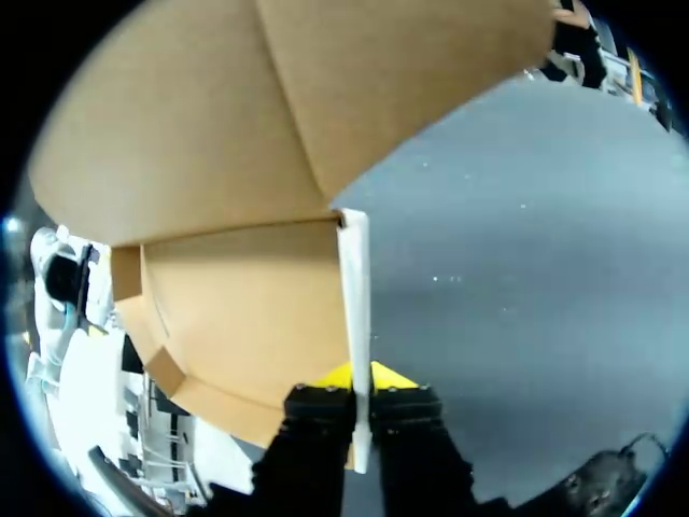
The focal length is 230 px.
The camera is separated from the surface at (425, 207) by 207 millimeters.
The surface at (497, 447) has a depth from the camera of 94 millimeters.
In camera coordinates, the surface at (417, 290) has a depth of 178 millimeters.
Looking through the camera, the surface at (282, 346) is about 123 millimeters away.
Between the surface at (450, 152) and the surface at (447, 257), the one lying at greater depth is the surface at (450, 152).
